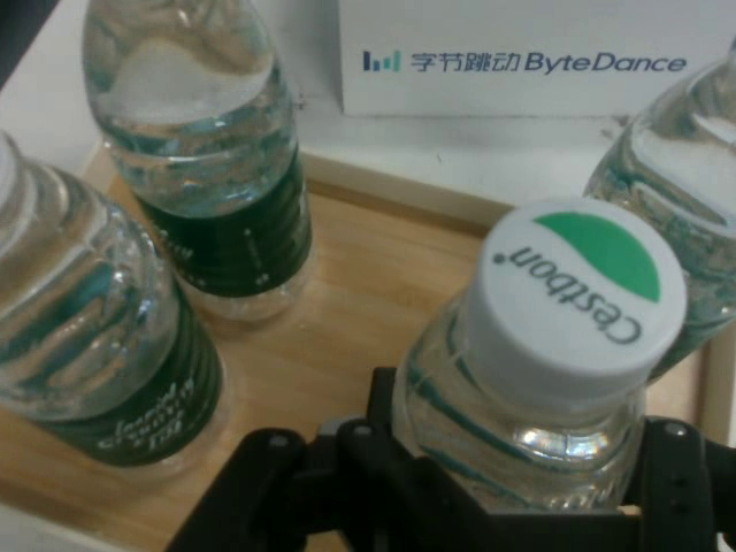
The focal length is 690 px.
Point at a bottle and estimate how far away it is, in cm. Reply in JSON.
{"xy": [188, 92], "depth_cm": 18.1}
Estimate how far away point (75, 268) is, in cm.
16.2
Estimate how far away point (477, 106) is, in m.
0.345
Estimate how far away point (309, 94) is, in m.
0.362
